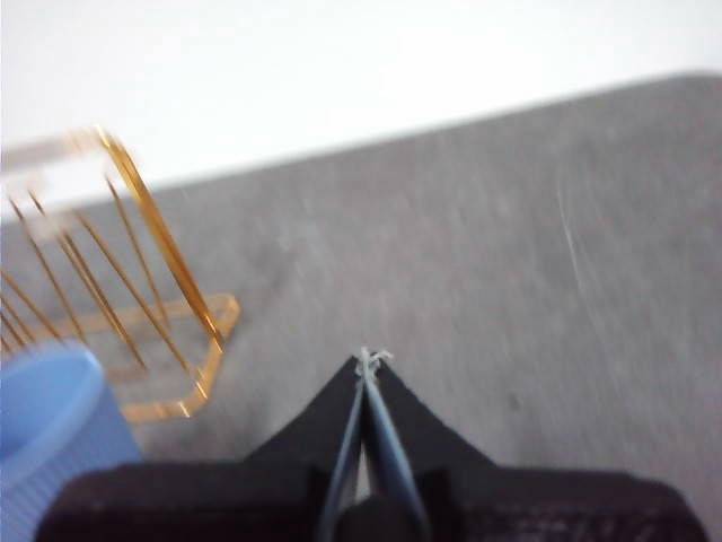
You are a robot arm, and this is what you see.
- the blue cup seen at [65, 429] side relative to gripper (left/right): left
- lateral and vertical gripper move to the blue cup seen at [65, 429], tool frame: left by 0.125 metres and down by 0.066 metres
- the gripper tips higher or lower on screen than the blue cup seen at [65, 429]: higher
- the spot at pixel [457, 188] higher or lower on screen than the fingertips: higher
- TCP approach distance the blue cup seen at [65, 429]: 0.058 metres
